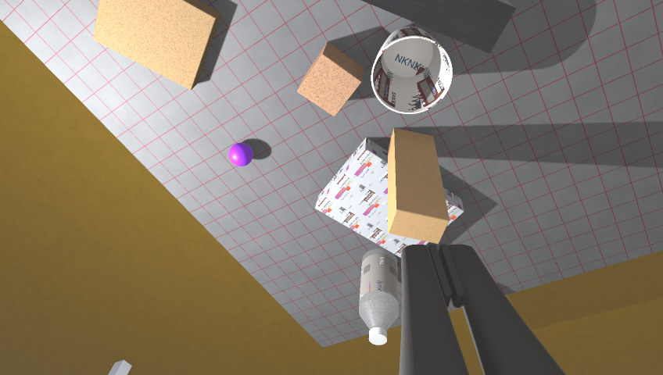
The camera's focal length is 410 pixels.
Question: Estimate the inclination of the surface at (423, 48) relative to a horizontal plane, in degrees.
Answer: approx. 0°

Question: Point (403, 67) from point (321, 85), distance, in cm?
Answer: approx. 12.4 centimetres

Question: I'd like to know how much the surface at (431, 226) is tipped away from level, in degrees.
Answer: approx. 0°

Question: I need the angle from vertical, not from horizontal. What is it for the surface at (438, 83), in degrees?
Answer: approx. 7°

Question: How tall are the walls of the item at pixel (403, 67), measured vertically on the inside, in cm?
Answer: approx. 9.4 centimetres

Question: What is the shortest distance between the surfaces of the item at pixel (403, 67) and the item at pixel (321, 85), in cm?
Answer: approx. 2.1 centimetres

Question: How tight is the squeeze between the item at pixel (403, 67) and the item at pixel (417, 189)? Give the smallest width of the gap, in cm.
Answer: approx. 7.0 centimetres

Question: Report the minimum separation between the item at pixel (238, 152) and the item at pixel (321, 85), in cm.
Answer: approx. 14.9 centimetres

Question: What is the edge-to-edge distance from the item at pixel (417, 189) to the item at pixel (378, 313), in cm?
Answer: approx. 21.9 centimetres

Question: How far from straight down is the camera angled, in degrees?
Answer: approx. 36°

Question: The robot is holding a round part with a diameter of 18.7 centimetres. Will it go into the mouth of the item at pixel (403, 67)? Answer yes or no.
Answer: no

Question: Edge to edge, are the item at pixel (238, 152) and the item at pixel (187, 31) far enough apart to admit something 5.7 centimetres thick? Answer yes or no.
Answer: yes

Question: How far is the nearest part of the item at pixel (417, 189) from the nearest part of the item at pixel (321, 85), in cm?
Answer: approx. 9.6 centimetres

